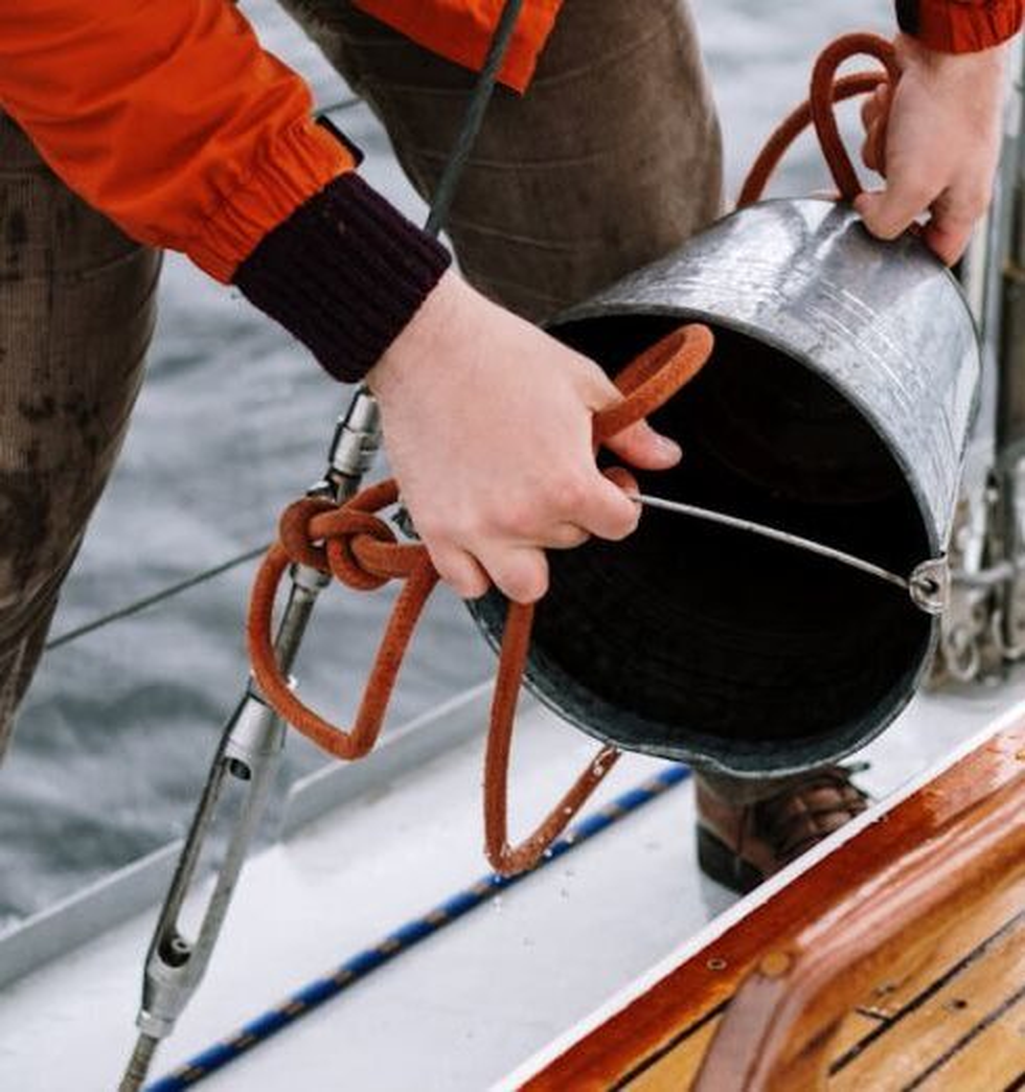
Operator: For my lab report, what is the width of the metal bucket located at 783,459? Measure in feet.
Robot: About 0.8 ft across.
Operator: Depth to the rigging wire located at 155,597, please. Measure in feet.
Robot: 7.5 ft, roughly.
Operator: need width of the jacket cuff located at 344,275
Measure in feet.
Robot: Around 0.3 ft across.
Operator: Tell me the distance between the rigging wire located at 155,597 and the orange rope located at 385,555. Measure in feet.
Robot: ~2.3 ft
